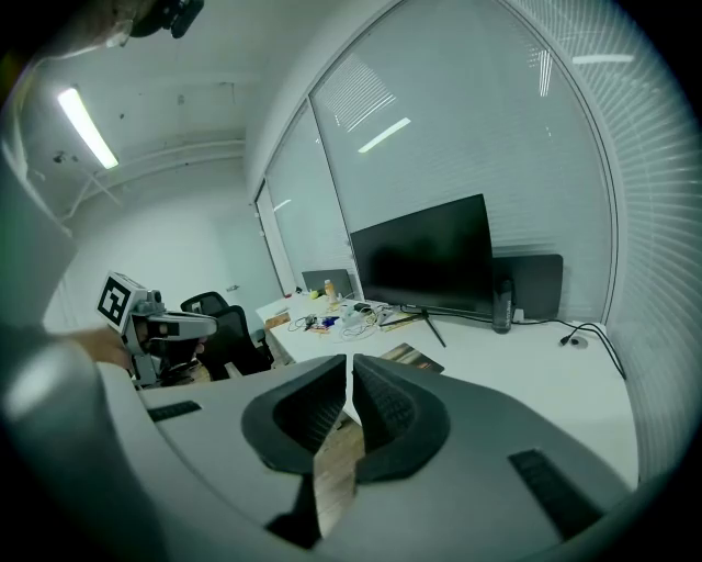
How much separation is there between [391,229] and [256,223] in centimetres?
297.3

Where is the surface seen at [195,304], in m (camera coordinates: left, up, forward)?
(0.988, -0.177, 0.830)

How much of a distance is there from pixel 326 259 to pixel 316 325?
1.958ft

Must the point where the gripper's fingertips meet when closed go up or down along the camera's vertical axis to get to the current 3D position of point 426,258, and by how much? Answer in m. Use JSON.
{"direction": "up", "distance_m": 0.118}

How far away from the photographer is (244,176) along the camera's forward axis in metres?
2.601

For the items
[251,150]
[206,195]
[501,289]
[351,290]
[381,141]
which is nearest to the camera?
[501,289]

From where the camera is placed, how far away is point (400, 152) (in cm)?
63.2

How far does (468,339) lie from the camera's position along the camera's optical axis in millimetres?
498

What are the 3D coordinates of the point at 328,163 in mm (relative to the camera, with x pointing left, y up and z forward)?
(146, 778, 998)

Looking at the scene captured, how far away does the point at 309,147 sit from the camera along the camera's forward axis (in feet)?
3.572

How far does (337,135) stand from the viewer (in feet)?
2.810

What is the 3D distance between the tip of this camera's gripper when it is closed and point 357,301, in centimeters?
111.6

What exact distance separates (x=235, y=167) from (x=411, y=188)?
356.5cm

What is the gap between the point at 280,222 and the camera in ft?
6.506

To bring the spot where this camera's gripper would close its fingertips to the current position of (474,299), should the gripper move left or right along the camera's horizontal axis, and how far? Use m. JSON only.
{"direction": "right", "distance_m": 0.393}

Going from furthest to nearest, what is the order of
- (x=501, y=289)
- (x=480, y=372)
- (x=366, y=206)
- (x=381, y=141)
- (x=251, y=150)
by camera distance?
1. (x=251, y=150)
2. (x=366, y=206)
3. (x=381, y=141)
4. (x=501, y=289)
5. (x=480, y=372)

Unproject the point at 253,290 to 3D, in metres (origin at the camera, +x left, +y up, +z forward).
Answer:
(1.746, -0.241, 2.769)

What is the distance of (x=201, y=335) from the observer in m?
0.193

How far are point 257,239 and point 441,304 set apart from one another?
3125 millimetres

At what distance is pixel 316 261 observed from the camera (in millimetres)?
1534

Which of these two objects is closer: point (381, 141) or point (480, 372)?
point (480, 372)

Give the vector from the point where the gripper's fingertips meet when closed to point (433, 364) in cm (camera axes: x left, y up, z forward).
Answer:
(-27.0, -22.3, 34.6)

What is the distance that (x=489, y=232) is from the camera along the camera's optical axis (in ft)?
1.187

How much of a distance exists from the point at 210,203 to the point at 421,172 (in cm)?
342.4

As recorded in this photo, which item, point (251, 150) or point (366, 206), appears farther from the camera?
point (251, 150)

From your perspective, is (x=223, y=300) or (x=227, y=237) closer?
(x=223, y=300)

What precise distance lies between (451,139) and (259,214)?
314.9cm
